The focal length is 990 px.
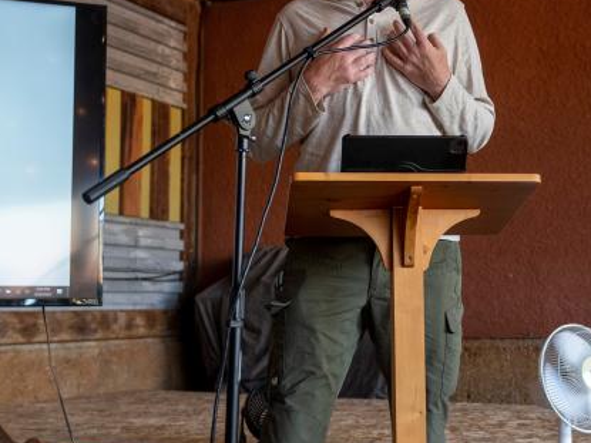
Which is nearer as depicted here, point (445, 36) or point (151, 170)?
point (445, 36)

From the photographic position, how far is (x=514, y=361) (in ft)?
19.7

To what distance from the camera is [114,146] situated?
6456 mm

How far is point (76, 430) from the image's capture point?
4.32 metres

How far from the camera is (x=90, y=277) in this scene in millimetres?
2858

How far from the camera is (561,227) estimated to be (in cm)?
600

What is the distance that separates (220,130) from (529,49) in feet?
7.47

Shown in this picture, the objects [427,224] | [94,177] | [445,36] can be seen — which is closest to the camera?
[427,224]

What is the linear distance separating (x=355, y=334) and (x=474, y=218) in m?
0.40

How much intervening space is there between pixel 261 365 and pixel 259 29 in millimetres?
2404

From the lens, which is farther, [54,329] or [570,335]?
[54,329]

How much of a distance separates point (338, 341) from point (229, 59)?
5171 millimetres

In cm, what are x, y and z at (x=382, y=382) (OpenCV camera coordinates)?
(53, 98, 603)

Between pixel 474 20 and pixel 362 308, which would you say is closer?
pixel 362 308

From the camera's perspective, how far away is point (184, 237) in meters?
7.06

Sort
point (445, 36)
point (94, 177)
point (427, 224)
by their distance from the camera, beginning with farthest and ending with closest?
point (94, 177), point (445, 36), point (427, 224)

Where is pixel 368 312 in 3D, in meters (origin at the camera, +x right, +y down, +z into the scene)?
(0.17, 0.21, 2.26)

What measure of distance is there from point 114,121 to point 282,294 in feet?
14.5

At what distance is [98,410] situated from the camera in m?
5.10

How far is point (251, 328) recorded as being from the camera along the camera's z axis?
636cm

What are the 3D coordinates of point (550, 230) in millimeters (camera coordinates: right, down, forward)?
(1578, 53, 6036)

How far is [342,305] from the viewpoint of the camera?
2204 mm

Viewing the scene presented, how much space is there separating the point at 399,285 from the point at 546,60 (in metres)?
4.52
